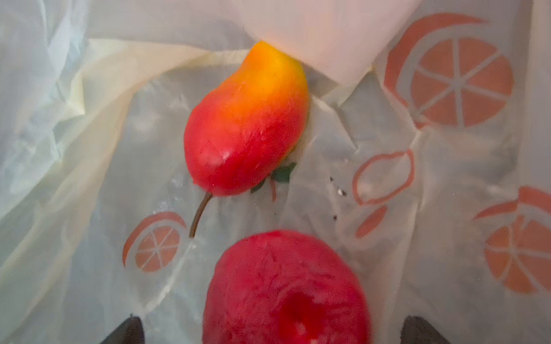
### Ranking the spot at (x=189, y=236) and the spot at (x=208, y=160) by distance from the camera, which comes out farther?
The spot at (x=189, y=236)

### checking depth order, the spot at (x=186, y=336) or the spot at (x=481, y=241) nearer the camera?
The spot at (x=481, y=241)

### How far apart, point to point, are the spot at (x=186, y=336) and the spot at (x=336, y=245)?
9.0 cm

### i need the depth for the spot at (x=523, y=235)
12.7 cm

### What's the z-distance of the spot at (x=272, y=70) from the camera?
15.5 cm

### Camera distance of the spot at (x=336, y=245)?
15.0 cm

### How far is the spot at (x=481, y=241) from the spot at (x=208, y=160)?
12.7 cm

